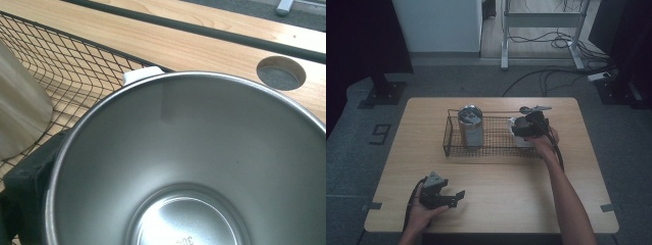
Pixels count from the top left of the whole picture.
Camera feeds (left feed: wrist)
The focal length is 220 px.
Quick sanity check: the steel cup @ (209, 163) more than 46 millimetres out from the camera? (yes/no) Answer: Yes
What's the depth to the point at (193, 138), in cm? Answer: 9.5 centimetres
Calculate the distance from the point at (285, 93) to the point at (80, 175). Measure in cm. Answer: 21.4 centimetres
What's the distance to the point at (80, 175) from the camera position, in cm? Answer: 7.1 centimetres
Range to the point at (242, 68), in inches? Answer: 9.4 inches
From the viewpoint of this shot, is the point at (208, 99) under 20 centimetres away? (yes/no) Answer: Yes
